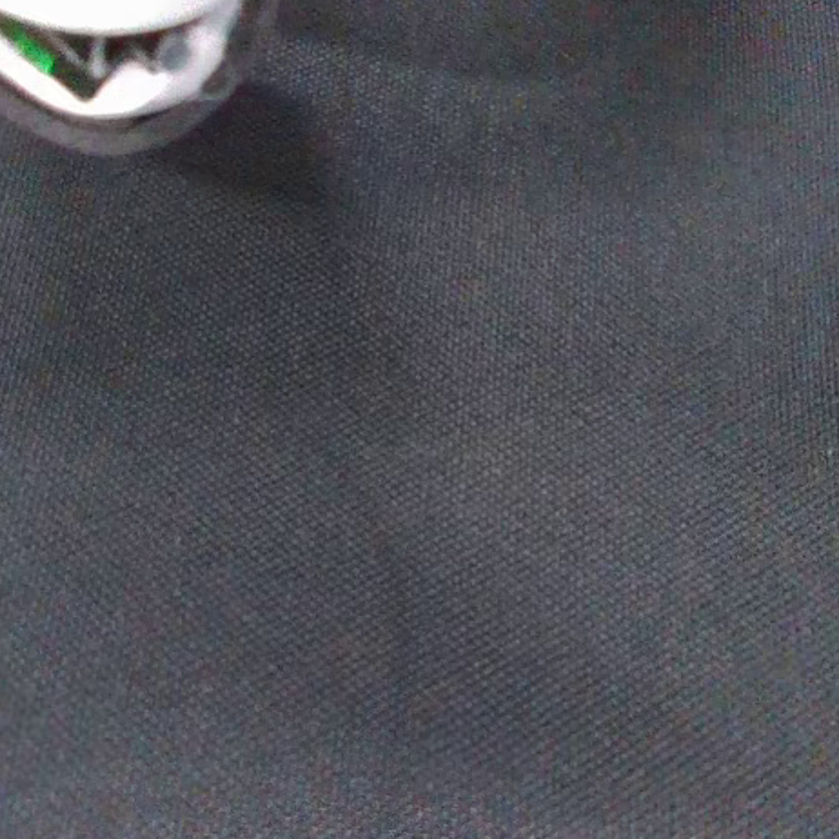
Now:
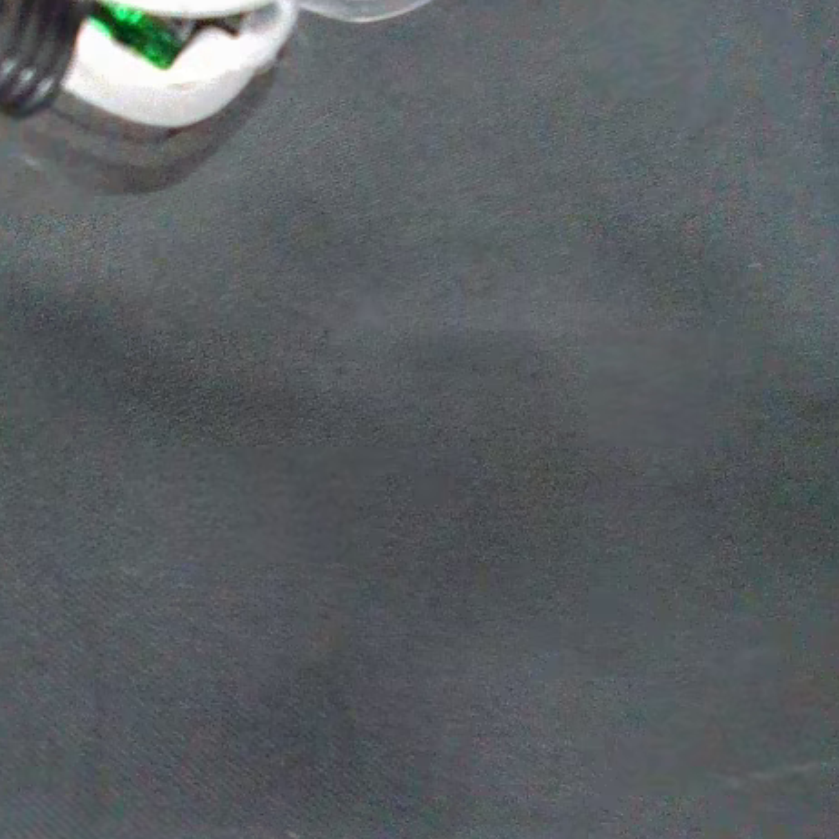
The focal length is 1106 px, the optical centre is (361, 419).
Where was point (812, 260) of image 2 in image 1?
out of view
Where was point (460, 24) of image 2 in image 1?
out of view
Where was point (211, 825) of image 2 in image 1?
[549, 810]
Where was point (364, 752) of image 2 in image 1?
[764, 718]
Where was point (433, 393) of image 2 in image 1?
[830, 209]
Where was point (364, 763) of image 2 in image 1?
[766, 734]
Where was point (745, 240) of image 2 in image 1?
out of view
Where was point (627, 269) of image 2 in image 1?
out of view
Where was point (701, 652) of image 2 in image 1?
out of view
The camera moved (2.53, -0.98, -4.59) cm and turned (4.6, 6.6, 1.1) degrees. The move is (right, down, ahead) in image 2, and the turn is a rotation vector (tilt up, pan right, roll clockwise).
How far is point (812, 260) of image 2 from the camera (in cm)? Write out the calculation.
Match in image 1: out of view, so can't triangulate
Depth by eye ≈ 19.7 cm
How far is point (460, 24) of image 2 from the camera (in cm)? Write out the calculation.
Match in image 1: out of view, so can't triangulate
Depth by eye ≈ 21.3 cm
